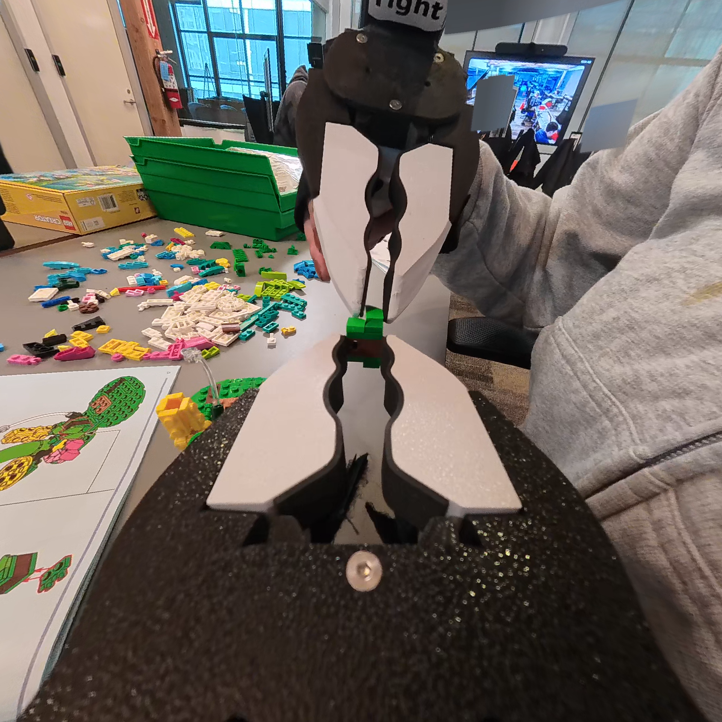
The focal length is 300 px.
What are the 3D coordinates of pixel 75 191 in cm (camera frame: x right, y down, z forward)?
(-43.7, -25.9, 46.4)

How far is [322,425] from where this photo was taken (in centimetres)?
8.2

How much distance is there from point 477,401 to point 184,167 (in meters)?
0.63

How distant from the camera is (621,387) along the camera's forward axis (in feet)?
0.43

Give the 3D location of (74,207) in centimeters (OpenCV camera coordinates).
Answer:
(-44.0, -23.5, 46.5)

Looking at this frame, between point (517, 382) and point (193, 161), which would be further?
point (517, 382)

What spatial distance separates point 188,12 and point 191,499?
692.0 centimetres

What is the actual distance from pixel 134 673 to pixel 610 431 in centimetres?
16.1

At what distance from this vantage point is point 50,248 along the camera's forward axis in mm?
434

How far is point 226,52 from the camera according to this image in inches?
177.80

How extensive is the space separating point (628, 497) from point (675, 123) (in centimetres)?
25.5

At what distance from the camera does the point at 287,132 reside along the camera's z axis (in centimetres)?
177.6

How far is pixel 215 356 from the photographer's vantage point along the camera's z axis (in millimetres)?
271

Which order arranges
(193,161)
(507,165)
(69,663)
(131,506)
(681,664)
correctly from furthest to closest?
(507,165), (193,161), (131,506), (681,664), (69,663)

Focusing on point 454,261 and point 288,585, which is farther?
point 454,261

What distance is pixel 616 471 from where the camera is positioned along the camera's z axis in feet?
0.37

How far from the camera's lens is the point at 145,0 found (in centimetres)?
245.8

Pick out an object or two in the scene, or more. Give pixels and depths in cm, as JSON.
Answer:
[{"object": "smooth grey table", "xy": [244, 363], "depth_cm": 26.8}, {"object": "small brick assembly", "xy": [365, 338], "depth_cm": 13.3}, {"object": "flat yellow cardboard box", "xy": [74, 199], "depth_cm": 46.2}]
